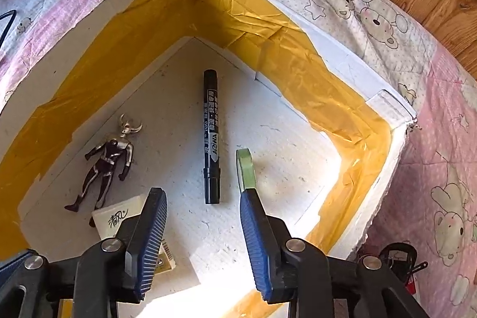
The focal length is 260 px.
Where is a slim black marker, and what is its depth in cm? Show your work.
Location: (211, 137)
Edge pixels: (211, 69), (211, 204)
Size in pixels = 204 - 69 = 135 px
Physical size ≈ 13.4 cm
Depth = focal length × physical size / size in pixels = 260 × 13.4 / 135 = 25.8 cm
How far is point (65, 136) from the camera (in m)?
0.229
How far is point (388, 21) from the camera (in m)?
0.291
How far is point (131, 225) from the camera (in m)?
0.094
